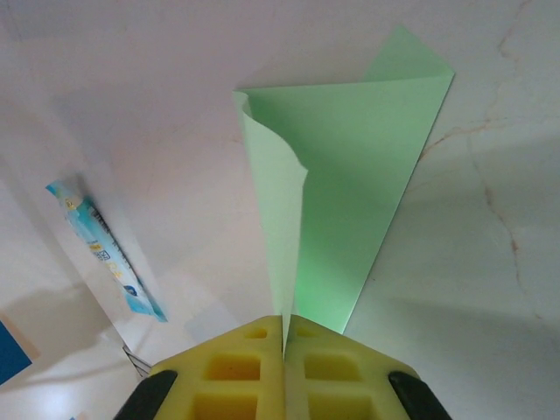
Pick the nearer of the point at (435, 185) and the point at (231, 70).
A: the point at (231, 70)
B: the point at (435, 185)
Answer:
B
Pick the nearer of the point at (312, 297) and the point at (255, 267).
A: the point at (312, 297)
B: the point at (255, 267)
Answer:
A
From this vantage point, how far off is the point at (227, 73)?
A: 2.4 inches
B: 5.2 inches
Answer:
B
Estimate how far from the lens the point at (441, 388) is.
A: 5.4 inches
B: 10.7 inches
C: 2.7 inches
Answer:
A
